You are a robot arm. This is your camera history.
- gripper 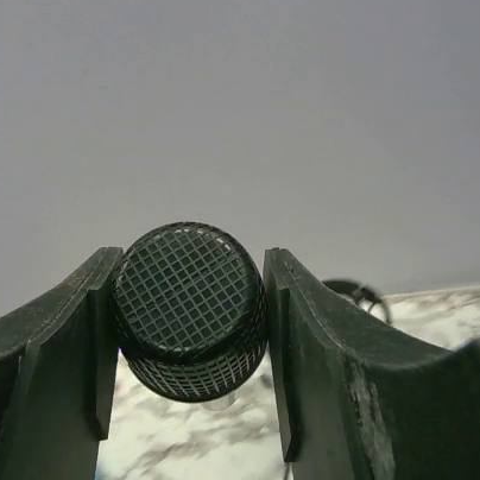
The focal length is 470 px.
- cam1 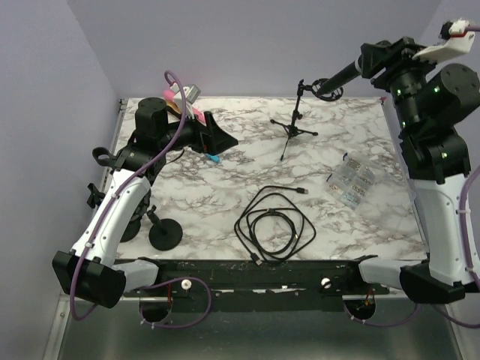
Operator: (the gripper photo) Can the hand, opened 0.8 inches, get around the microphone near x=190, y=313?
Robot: Nope.
